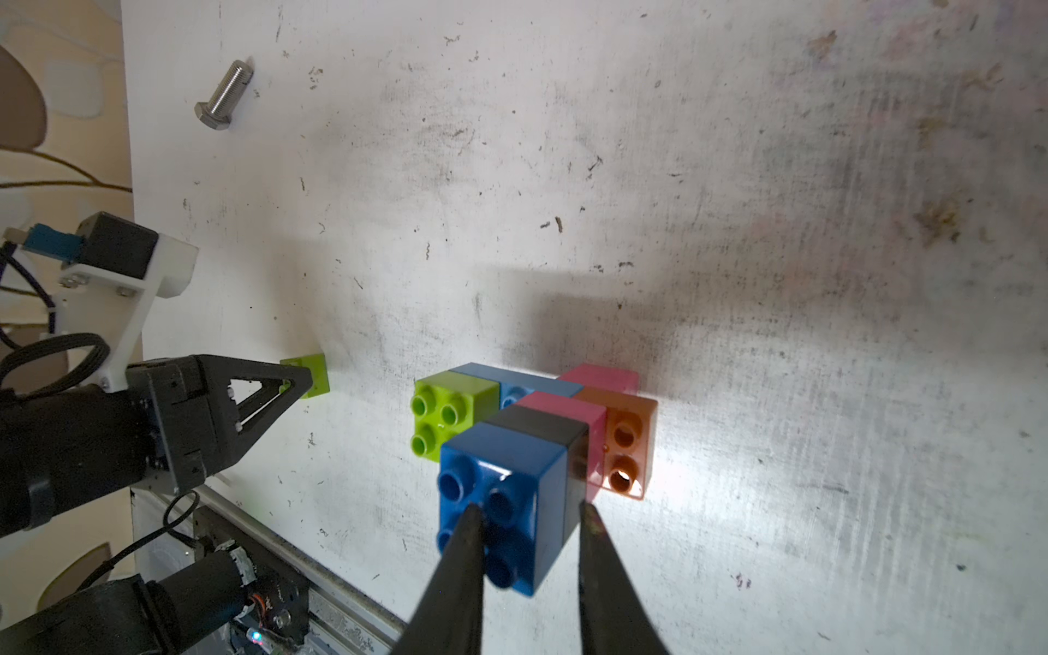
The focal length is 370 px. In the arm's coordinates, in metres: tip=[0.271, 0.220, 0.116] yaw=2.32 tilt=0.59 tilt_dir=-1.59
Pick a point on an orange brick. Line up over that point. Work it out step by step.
Orange brick: at (631, 410)
Where the gripper would land: (534, 529)
Offset right in the image ≈ 0.012 m
Offset up in the image ≈ 0.015 m
Image right, in the arm's axes = (cos(yaw), sin(yaw)) = (cos(2.32), sin(2.32)) = (-0.681, 0.732)
Image up, in the arm's axes = (-sin(yaw), cos(yaw)) = (-0.732, -0.681)
Move = offset right * image right + offset up * image up = 0.012 * (-0.681, 0.732) + 0.015 * (-0.732, -0.681) = (-0.019, -0.001) m
Target = tip + move = (0.271, 0.220) + (-0.019, -0.001) = (0.252, 0.219) m
Length of the move = sqrt((-0.019)^2 + (-0.001)^2) = 0.019 m
Lined up to begin with (within 0.02 m)? 0.019 < 0.02, so yes
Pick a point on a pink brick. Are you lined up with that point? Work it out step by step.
Pink brick: at (620, 380)
Where the gripper would land: (534, 529)
Offset right in the image ≈ 0.000 m
Offset up in the image ≈ 0.018 m
Image right, in the arm's axes = (cos(yaw), sin(yaw)) = (cos(2.32), sin(2.32)) = (-0.681, 0.732)
Image up, in the arm's axes = (-sin(yaw), cos(yaw)) = (-0.732, -0.681)
Move = offset right * image right + offset up * image up = 0.000 * (-0.681, 0.732) + 0.018 * (-0.732, -0.681) = (-0.013, -0.012) m
Target = tip + move = (0.271, 0.220) + (-0.013, -0.012) = (0.258, 0.208) m
Length of the move = sqrt((-0.013)^2 + (-0.012)^2) = 0.018 m
Lined up (within 0.02 m)? 0.018 < 0.02, so yes
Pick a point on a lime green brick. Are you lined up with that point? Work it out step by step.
Lime green brick: at (453, 401)
Where the gripper would land: (534, 529)
Offset right in the image ≈ -0.062 m
Offset up in the image ≈ 0.013 m
Image right, in the arm's axes = (cos(yaw), sin(yaw)) = (cos(2.32), sin(2.32)) = (-0.681, 0.732)
Image up, in the arm's axes = (-sin(yaw), cos(yaw)) = (-0.732, -0.681)
Move = offset right * image right + offset up * image up = -0.062 * (-0.681, 0.732) + 0.013 * (-0.732, -0.681) = (0.033, -0.054) m
Target = tip + move = (0.271, 0.220) + (0.033, -0.054) = (0.304, 0.166) m
Length of the move = sqrt(0.033^2 + (-0.054)^2) = 0.063 m
Lined up (within 0.02 m)? 0.063 >= 0.02, so no
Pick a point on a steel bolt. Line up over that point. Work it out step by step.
Steel bolt: at (216, 110)
Where the gripper would land: (534, 529)
Offset right in the image ≈ -0.373 m
Offset up in the image ≈ 0.212 m
Image right, in the arm's axes = (cos(yaw), sin(yaw)) = (cos(2.32), sin(2.32)) = (-0.681, 0.732)
Image up, in the arm's axes = (-sin(yaw), cos(yaw)) = (-0.732, -0.681)
Move = offset right * image right + offset up * image up = -0.373 * (-0.681, 0.732) + 0.212 * (-0.732, -0.681) = (0.099, -0.417) m
Target = tip + move = (0.271, 0.220) + (0.099, -0.417) = (0.370, -0.197) m
Length of the move = sqrt(0.099^2 + (-0.417)^2) = 0.429 m
Lined up to begin with (within 0.02 m)? 0.429 >= 0.02, so no
